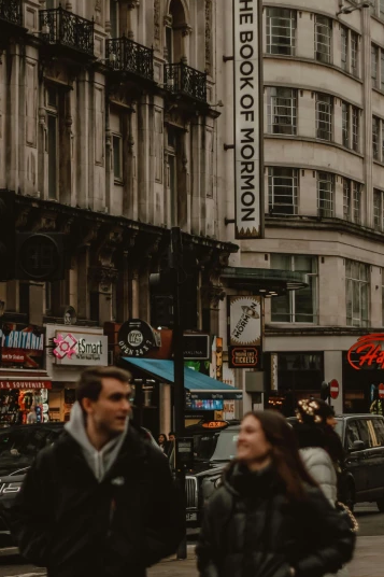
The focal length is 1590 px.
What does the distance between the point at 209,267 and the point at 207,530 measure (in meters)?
39.5

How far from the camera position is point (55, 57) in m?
37.2

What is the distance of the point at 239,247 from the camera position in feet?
161

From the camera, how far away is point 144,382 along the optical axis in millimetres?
40712

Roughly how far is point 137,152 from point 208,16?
20.8ft

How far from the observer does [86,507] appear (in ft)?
20.9

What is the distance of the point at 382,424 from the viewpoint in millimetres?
29762

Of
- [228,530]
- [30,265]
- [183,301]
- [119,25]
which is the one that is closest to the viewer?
[228,530]

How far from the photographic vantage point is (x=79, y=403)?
647 cm

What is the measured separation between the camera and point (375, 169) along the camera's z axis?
6348 centimetres

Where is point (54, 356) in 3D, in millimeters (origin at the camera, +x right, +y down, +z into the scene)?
(-3205, 1590, 36940)

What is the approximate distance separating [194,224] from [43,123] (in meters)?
8.82

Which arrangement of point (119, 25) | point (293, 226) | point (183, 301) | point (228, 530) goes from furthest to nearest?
point (293, 226), point (119, 25), point (183, 301), point (228, 530)

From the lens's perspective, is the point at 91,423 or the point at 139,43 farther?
the point at 139,43

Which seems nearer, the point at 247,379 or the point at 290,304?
the point at 247,379

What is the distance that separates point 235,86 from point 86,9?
26.2 ft

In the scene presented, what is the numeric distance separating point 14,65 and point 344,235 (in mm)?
26033

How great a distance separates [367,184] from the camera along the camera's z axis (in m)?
62.3

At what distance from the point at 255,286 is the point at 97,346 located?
11360mm

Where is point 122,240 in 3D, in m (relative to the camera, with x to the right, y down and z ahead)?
(-1.76, -1.21, 39.98)

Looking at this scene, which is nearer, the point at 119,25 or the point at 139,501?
the point at 139,501

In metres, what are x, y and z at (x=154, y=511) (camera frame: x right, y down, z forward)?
(-0.15, 0.92, 6.52)

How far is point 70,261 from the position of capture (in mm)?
38220
